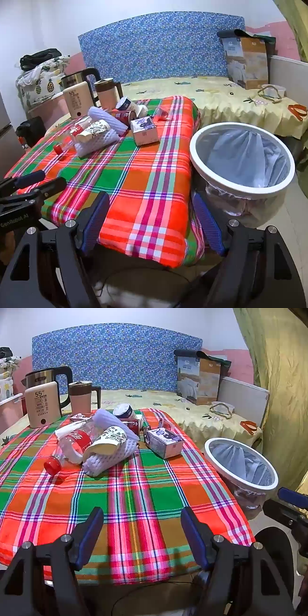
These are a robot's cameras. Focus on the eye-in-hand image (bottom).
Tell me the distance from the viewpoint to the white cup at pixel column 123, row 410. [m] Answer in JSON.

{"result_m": 0.343}

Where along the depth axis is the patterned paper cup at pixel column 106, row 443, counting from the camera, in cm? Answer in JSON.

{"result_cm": 22.0}

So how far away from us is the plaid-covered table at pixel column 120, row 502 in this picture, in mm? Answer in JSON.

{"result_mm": 202}

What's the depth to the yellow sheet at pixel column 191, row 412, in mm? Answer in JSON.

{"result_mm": 910}

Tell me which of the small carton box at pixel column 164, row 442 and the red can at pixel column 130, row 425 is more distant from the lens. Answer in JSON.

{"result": "red can"}

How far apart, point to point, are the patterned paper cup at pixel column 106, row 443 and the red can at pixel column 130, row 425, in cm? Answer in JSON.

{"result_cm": 12.7}

